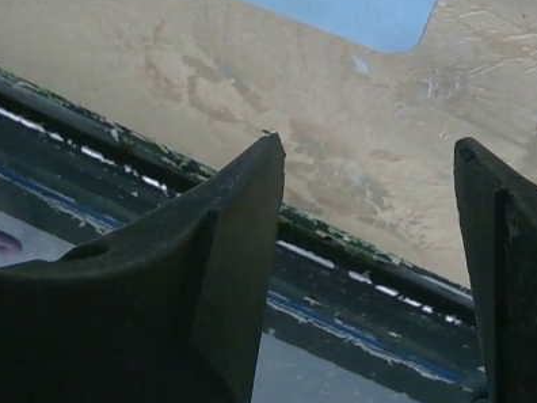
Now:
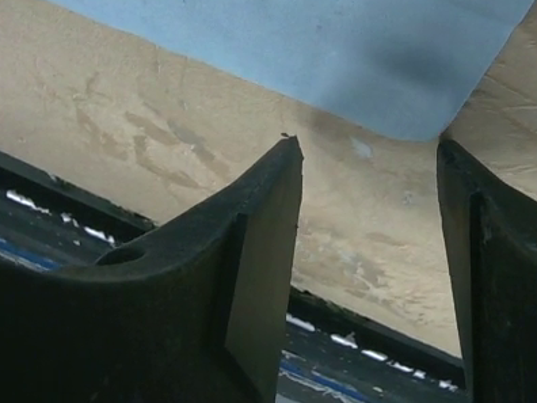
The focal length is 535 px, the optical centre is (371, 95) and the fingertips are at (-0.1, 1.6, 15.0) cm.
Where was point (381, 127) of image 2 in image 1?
[373, 43]
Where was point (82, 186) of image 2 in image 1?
[142, 134]
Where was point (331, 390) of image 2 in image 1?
[352, 337]
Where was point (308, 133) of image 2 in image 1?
[319, 57]
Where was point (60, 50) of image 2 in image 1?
[137, 4]
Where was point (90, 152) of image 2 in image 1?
[152, 98]
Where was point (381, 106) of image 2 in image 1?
[372, 24]
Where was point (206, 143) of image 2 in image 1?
[243, 76]
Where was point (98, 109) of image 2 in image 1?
[161, 54]
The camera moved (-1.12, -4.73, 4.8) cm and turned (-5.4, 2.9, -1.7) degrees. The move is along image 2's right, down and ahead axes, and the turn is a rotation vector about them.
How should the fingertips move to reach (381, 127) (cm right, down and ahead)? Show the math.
In image 1: (373, 43)
Lens distortion: small
Without the rotation = (373, 43) rotated by (5.4, -2.9, 1.7) degrees = (348, -9)
Shift in y = -9 - 127 = -136 px
Pixels from centre = -9 - 95 = -104 px
Depth = (focal length * move down - pixels from centre * move ahead) / shift = (535 * (-4.73) - (-104) * 4.8) / (-136) = (-2530.55 - (-499.2)) / (-136) = -2031.35 / (-136) = 14.9 cm
Right of the camera = (x - centre x) * depth / focal length = (381 - 371) * 14.9 / 535 = 0.3 cm
Down from the camera = (y - centre y) * depth / focal length = (127 - 95) * 14.9 / 535 = 0.9 cm
Offset = (right, down, depth) - fingertips = (0.3, 0.9, 14.9) - (-0.1, 1.6, 15.0) = (0.4, -0.7, -0.1) cm
If I closed now, would that point be between the fingertips? yes
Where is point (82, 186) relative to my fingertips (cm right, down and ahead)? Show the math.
In image 1: (142, 134)
Lens distortion: small
Without the rotation = (142, 134) rotated by (5.4, -2.9, 1.7) degrees = (109, 76)
Shift in y = 76 - 186 = -110 px
Pixels from centre = 76 - 95 = -19 px
Depth = (focal length * move down - pixels from centre * move ahead) / shift = (535 * (-4.73) - (-19) * 4.8) / (-110) = (-2530.55 - (-91.2)) / (-110) = -2439.35 / (-110) = 22.2 cm
Right of the camera = (x - centre x) * depth / focal length = (82 - 371) * 22.2 / 535 = -12.0 cm
Down from the camera = (y - centre y) * depth / focal length = (186 - 95) * 22.2 / 535 = 3.8 cm
Offset = (right, down, depth) - fingertips = (-12.0, 3.8, 22.2) - (-0.1, 1.6, 15.0) = (-11.9, 2.2, 7.2) cm
If I closed now, would that point be between the fingertips? no
